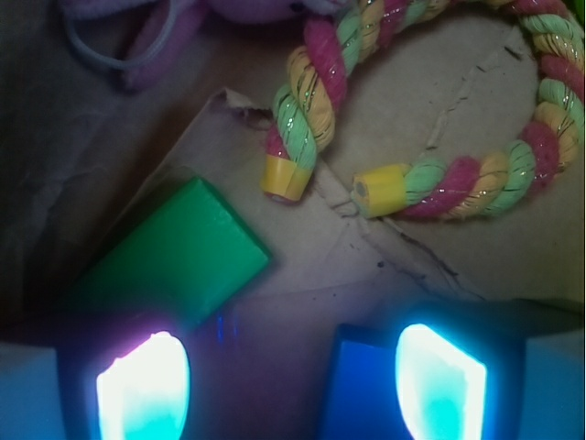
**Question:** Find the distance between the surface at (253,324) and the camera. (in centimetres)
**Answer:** 9.5 centimetres from the camera.

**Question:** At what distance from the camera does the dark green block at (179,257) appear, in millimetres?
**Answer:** The dark green block at (179,257) sits about 83 millimetres away.

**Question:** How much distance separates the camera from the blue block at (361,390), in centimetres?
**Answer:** Looks like 8.4 centimetres.

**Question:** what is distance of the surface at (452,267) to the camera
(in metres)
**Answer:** Estimated at 0.097 metres.

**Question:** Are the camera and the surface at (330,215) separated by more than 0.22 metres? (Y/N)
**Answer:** N.

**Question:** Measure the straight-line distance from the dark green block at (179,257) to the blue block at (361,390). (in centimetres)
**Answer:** About 6.4 centimetres.

